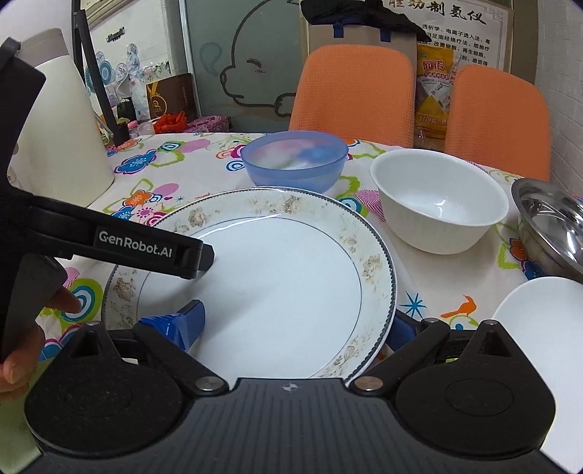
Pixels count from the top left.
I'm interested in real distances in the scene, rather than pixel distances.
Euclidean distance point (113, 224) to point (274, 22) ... 1414 millimeters
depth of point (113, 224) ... 98 millimeters
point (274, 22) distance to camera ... 1033 millimeters
